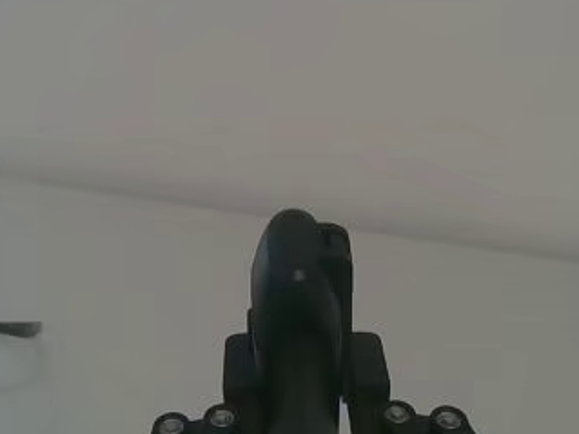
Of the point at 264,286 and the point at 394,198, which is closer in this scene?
the point at 264,286

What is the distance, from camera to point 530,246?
61.8cm

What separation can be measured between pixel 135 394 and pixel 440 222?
326 mm

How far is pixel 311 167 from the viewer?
2.115ft

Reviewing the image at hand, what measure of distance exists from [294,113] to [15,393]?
12.98 inches

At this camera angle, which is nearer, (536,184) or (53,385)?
(53,385)

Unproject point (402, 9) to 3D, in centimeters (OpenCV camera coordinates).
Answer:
(8.9, -16.3, 56.0)

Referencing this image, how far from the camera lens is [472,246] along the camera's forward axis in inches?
24.90

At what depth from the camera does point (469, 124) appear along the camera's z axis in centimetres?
58.7

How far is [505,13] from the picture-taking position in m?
0.540

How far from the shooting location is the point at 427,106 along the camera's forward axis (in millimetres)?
590

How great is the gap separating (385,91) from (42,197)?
0.321 metres

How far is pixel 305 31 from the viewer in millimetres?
589

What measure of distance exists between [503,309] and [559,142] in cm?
15.4

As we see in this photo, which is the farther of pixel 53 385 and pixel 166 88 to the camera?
pixel 166 88

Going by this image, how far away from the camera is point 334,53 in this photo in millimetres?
591

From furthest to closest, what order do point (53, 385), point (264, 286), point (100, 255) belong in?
point (100, 255)
point (53, 385)
point (264, 286)

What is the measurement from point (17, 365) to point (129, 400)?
0.264 ft

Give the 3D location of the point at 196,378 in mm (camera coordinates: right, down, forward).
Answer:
(-56, 98, 432)

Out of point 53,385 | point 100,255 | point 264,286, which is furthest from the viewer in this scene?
point 100,255

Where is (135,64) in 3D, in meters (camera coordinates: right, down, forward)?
(-0.141, -0.139, 0.646)

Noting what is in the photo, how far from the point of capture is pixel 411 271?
55.0cm
